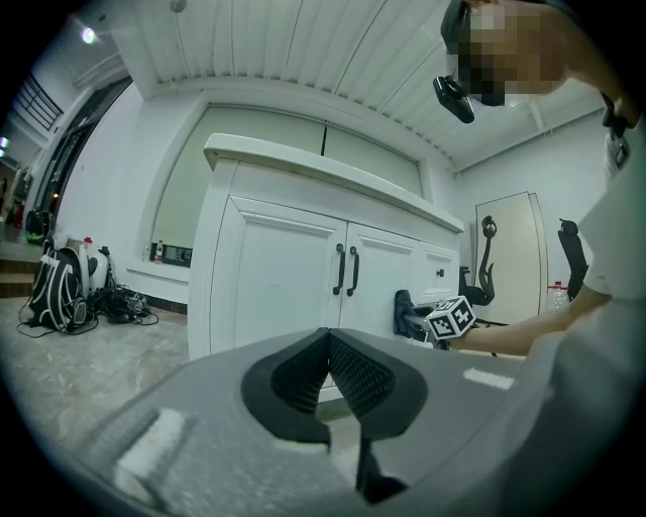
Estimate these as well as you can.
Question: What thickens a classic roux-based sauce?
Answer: Flour cooked in fat

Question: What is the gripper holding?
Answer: Nothing

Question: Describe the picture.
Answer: A gripper with black jaws faces a white cabinet in a pale room, with a person leaning in at the right and bags and cables on the floor at the left.

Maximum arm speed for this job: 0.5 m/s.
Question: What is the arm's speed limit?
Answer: The arm's speed limit is 0.5 m/s.

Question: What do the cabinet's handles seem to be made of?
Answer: Black metal

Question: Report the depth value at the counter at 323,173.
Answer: 33.1 cm

